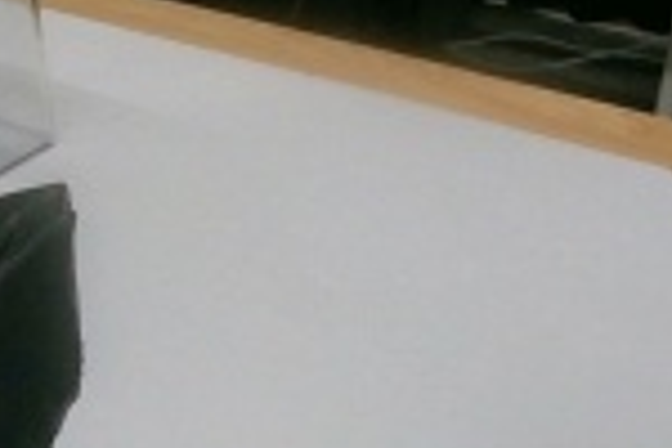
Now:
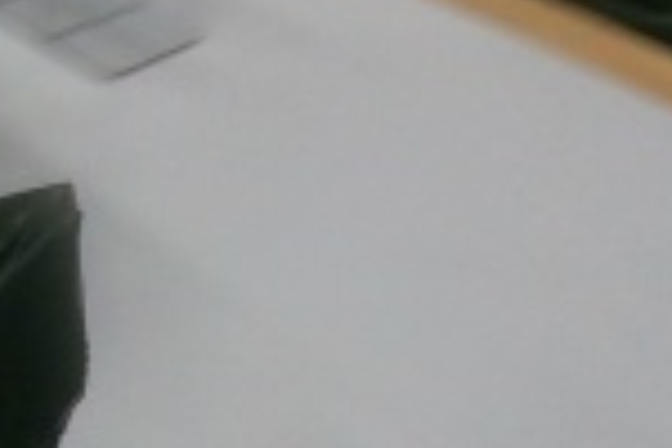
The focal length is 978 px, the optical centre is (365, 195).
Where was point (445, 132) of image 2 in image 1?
[305, 184]
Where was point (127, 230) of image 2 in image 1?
out of view
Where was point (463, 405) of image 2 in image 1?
[336, 426]
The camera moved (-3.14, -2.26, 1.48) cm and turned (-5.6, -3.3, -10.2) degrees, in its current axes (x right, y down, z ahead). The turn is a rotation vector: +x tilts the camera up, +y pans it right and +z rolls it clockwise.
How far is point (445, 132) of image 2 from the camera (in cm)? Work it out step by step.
Same point in image 1: (305, 184)
Lens distortion: small
Corrected for the turn = (305, 184) rotated by (5.6, 3.3, 10.2) degrees = (372, 83)
Shift in x = 372 - 445 = -73 px
Pixels from centre = 372 - 365 = 7 px
Depth = (focal length · move right - pixels from centre · move ahead) / shift = (978 · (-3.14) - 7 · 1.48) / (-73) = (-3070.92 - 10.36) / (-73) = -3081.28 / (-73) = 42.2 cm
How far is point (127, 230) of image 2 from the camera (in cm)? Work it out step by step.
Same point in image 1: out of view, so can't triangulate
Estimated depth ≈ 33.9 cm
